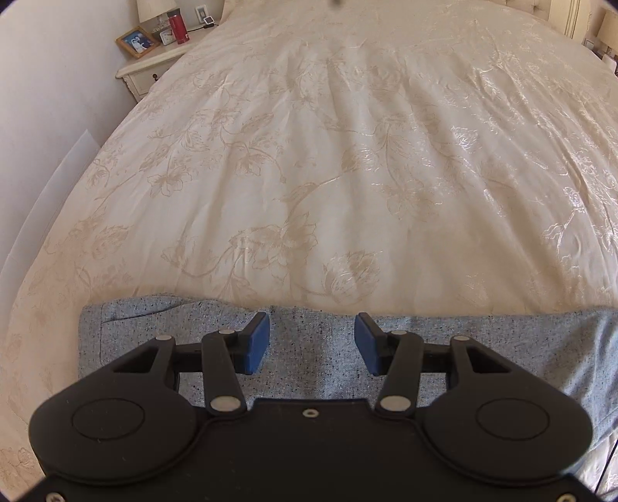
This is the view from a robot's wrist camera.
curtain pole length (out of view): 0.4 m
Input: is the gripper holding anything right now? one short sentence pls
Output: No, the gripper is open with nothing between its fingers.
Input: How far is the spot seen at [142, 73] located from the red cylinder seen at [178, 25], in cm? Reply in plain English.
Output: Straight line: 31.6 centimetres.
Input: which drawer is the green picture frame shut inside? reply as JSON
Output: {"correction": "the picture frame is brown and stands on top of the nightstand, not in a drawer"}
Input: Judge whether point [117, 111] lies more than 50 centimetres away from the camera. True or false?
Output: True
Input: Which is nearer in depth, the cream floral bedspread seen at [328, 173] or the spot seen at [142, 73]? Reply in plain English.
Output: The cream floral bedspread is in front.
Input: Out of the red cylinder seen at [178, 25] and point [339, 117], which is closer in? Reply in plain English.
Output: That's point [339, 117].
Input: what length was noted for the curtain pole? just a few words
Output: 0.4 m
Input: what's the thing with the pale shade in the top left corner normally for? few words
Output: Lighting the room.
